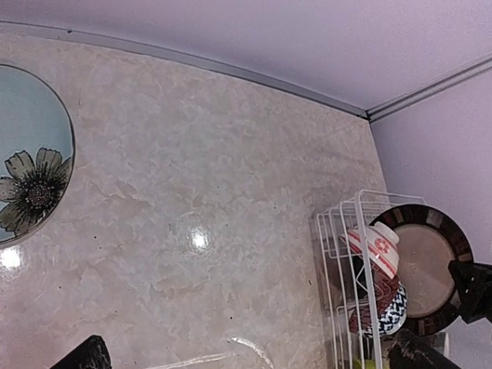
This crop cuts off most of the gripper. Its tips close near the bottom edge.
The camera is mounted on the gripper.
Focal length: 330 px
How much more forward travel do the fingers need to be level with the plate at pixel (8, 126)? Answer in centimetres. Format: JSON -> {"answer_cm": 22.5}
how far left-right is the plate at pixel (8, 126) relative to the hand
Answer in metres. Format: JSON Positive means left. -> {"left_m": 0.253}
